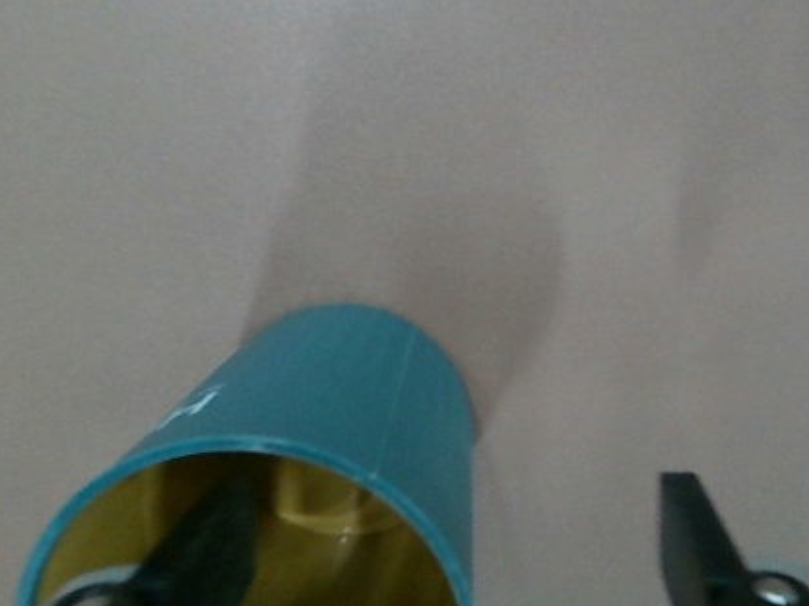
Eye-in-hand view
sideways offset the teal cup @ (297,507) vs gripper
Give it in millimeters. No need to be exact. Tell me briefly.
51 mm left or so.
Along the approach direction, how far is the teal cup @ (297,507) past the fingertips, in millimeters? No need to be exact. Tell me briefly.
Still 58 mm.
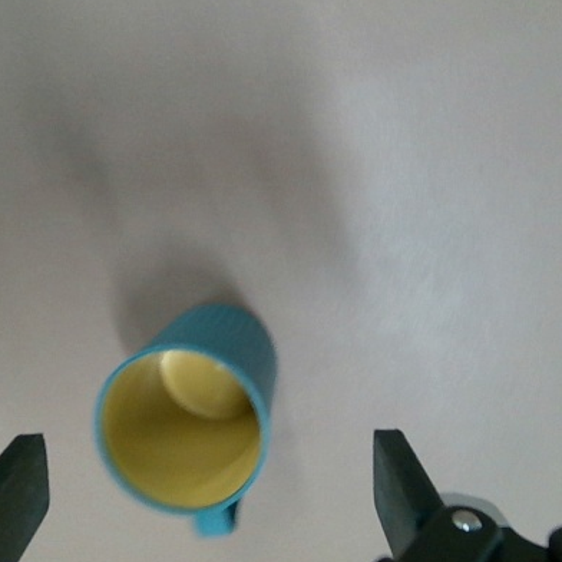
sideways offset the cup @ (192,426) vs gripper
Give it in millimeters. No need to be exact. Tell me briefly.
19 mm left or so.
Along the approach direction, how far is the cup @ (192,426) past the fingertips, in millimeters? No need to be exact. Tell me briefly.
Still 150 mm.
